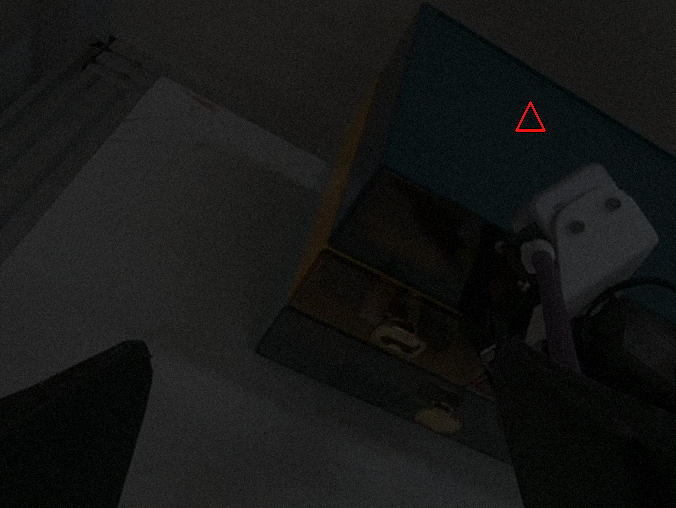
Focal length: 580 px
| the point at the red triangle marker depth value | 446 millimeters |
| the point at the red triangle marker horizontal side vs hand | Right |
